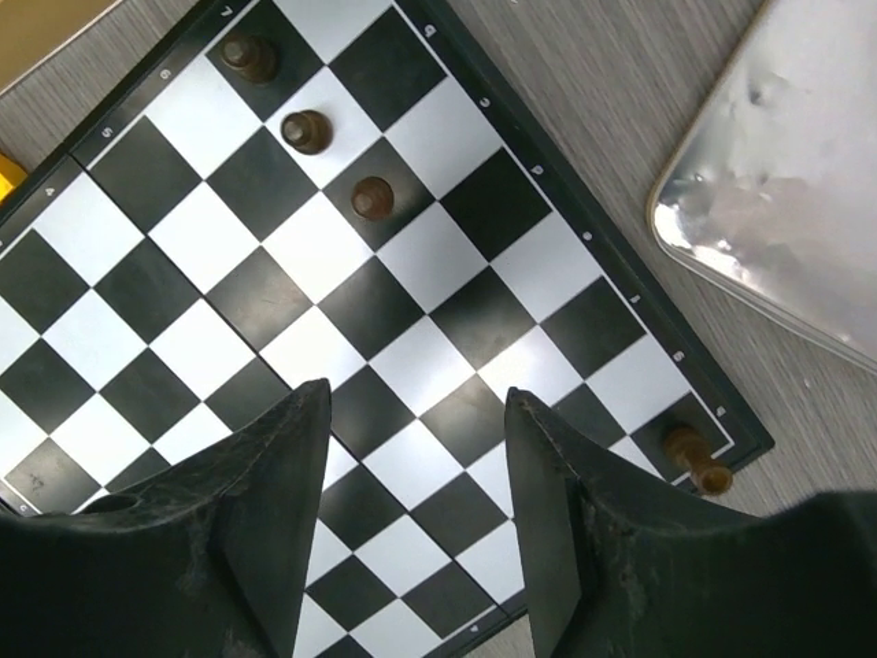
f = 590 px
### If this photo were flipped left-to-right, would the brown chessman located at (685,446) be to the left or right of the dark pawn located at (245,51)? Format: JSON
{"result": "left"}

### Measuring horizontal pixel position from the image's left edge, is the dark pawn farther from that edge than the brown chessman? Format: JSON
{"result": "no"}

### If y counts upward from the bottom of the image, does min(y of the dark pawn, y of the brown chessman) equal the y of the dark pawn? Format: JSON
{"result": "no"}

